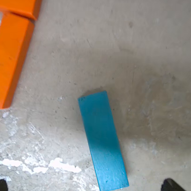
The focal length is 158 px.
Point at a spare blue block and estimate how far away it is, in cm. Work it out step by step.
Pixel: (102, 140)
Edges: (88, 145), (117, 138)
Apparent size = sqrt((117 - 88)**2 + (145 - 138)**2) = 30 px
Actual size ~ 2.9 cm
Depth = focal length * actual size / apparent size = 158 * 2.9 / 30 = 15.3 cm
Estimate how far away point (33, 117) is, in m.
0.17
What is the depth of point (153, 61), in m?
0.16
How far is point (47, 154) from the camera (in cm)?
17.4
